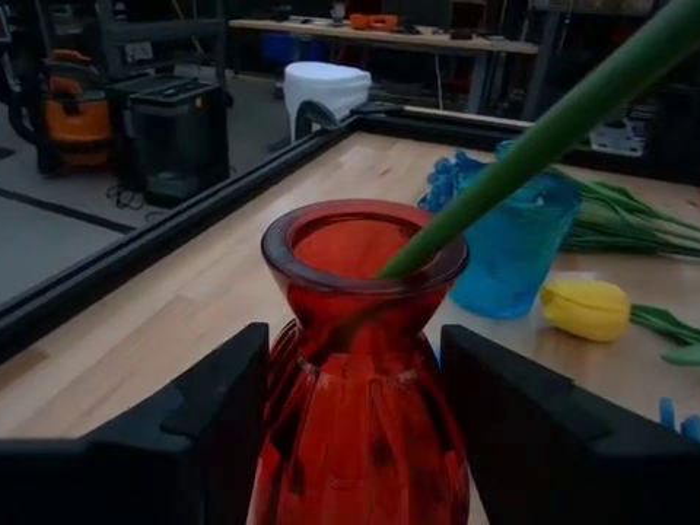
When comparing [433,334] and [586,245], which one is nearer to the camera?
[433,334]

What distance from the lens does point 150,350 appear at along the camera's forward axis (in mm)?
250

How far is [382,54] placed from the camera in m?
2.975

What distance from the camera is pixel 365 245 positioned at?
0.104m

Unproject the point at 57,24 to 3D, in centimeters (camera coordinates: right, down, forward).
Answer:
(-198.8, -162.3, 307.0)

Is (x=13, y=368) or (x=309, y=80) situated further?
(x=309, y=80)

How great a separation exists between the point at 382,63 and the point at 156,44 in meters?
1.735

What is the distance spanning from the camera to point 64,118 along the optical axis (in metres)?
2.341

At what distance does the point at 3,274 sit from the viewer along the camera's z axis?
5.569ft

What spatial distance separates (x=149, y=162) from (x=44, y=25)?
1.627 metres

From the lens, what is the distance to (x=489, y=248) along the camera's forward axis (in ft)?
0.912

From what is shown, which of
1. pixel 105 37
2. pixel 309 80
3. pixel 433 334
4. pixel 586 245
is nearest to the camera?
pixel 433 334

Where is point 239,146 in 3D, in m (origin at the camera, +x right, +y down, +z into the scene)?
(-0.693, -0.726, 2.927)

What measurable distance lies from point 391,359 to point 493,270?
0.690 feet

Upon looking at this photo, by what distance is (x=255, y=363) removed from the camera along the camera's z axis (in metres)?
0.084

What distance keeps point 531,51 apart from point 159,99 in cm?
173.8

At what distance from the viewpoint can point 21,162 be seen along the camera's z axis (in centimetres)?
264.2
